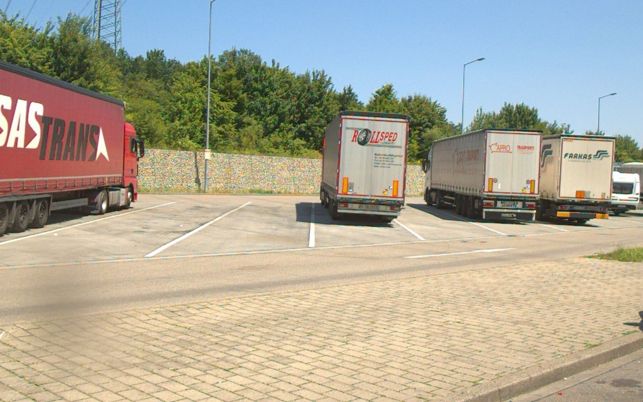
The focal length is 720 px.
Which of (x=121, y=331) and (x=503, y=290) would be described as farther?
(x=503, y=290)

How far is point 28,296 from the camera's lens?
31.8 feet

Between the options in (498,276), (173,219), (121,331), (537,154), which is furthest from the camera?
(537,154)

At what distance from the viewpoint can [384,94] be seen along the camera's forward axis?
70.2 meters

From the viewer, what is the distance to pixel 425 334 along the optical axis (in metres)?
7.15

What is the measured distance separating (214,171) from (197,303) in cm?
4156

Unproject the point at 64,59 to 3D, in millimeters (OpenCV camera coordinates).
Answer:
(-15813, -8272, 44589)

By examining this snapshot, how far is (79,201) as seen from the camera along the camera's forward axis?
23.3m

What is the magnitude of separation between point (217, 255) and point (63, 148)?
7932mm

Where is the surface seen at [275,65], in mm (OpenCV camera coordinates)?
(-3828, -10630, 59543)

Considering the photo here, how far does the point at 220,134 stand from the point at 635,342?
46.2m

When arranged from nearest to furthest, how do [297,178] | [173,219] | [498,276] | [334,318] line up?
[334,318] < [498,276] < [173,219] < [297,178]

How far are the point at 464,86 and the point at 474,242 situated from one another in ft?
164

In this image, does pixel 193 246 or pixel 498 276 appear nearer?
pixel 498 276

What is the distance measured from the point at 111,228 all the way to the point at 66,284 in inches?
413

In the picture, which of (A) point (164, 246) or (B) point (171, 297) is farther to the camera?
(A) point (164, 246)

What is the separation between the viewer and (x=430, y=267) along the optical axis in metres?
13.9

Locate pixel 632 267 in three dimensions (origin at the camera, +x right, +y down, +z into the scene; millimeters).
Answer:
(5841, 1180, 13569)

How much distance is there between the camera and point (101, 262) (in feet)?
46.9

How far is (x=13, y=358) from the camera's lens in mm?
5841

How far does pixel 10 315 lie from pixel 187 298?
224 cm

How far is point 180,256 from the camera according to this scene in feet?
52.1

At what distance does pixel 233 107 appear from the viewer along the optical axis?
175 feet
